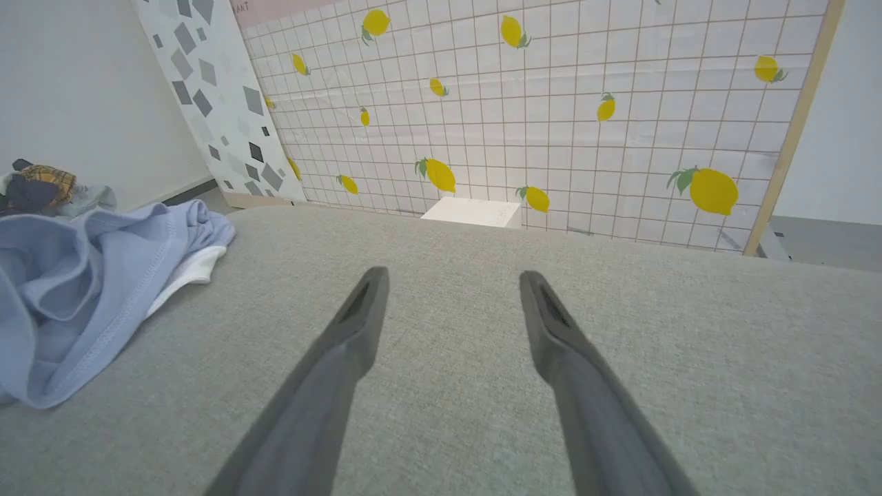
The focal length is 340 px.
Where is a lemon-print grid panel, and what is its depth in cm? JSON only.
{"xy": [552, 104], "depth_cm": 68.6}
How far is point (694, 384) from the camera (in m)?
0.153
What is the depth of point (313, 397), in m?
0.066
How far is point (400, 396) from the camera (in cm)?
16.9
